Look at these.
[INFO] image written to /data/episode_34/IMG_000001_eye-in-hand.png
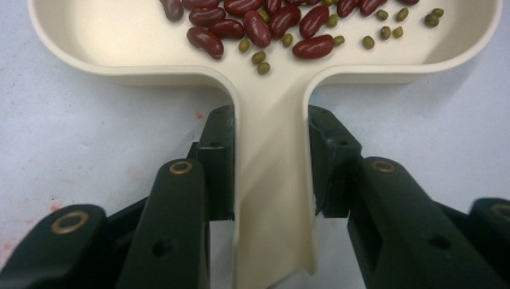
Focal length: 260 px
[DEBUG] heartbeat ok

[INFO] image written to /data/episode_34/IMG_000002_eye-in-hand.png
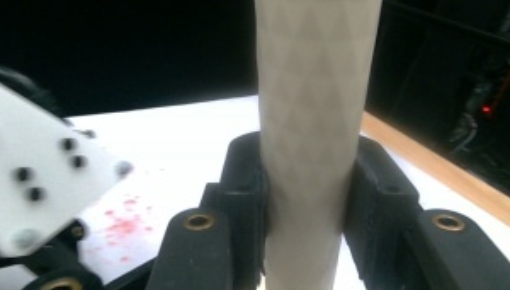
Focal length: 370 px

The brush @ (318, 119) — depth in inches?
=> 2.9
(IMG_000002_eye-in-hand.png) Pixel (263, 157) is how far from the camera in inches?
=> 3.5
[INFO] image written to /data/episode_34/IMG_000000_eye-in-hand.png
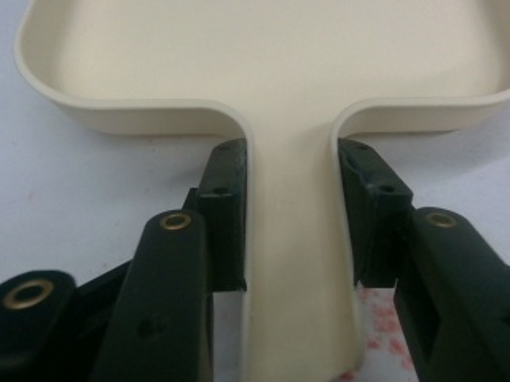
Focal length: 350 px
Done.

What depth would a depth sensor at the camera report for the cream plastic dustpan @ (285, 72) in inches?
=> 5.0
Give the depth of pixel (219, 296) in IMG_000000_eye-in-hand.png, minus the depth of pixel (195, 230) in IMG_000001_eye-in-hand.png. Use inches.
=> 2.1
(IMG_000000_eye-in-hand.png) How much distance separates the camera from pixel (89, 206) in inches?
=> 5.1
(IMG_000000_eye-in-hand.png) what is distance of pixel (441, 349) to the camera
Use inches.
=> 2.2
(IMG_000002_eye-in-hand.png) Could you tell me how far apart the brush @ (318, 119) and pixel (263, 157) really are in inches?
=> 0.7
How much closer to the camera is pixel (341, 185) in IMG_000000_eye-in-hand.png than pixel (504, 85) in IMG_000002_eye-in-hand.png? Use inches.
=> 63.5
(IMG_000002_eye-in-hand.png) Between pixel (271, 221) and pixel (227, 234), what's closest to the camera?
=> pixel (227, 234)
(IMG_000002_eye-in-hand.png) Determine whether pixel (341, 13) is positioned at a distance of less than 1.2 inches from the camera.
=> no
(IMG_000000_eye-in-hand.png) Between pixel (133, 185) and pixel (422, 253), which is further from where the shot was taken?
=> pixel (133, 185)
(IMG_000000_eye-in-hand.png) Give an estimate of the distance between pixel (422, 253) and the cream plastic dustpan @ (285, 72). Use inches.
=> 3.5
